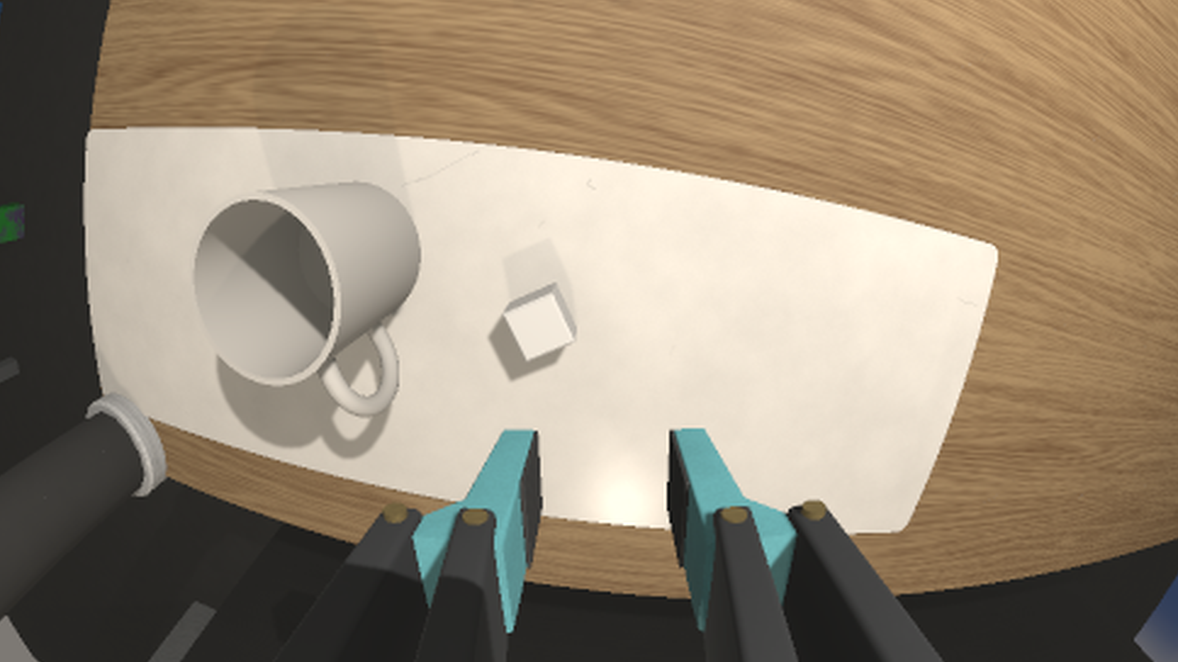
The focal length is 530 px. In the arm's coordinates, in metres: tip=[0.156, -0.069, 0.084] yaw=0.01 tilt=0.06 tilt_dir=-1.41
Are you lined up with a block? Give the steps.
Block: at (541, 322)
Where the gripper would land: (600, 306)
Error right in the image ≈ -0.029 m
Error up in the image ≈ -0.001 m
Image right, in the arm's axes = (cos(yaw), sin(yaw)) = (cos(0.01), sin(0.01)) = (1.000, 0.010)
Image up, in the arm's axes = (-sin(yaw), cos(yaw)) = (-0.010, 1.000)
Move = error right × image right + error up × image up = -0.029 × (1.000, 0.010) + (-0.001) × (-0.010, 1.000) = (-0.029, -0.001) m
New position = tip + move = (0.156, -0.069) + (-0.029, -0.001) = (0.127, -0.070) m
Length of the move = √((-0.029)² + (-0.001)²) = 0.029 m
Lined up (within 0.02 m)? 0.029 ≥ 0.02, so no
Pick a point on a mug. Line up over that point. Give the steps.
Mug: at (288, 285)
Where the gripper would land: (600, 306)
Error right in the image ≈ -0.175 m
Error up in the image ≈ 0.020 m
Image right, in the arm's axes = (cos(yaw), sin(yaw)) = (cos(0.01), sin(0.01)) = (1.000, 0.010)
Image up, in the arm's axes = (-sin(yaw), cos(yaw)) = (-0.010, 1.000)
Move = error right × image right + error up × image up = -0.175 × (1.000, 0.010) + 0.020 × (-0.010, 1.000) = (-0.175, 0.018) m
New position = tip + move = (0.156, -0.069) + (-0.175, 0.018) = (-0.019, -0.051) m
Length of the move = √((-0.175)² + 0.018²) = 0.176 m
Lined up before the move (within 0.02 m)? 0.176 ≥ 0.02, so no
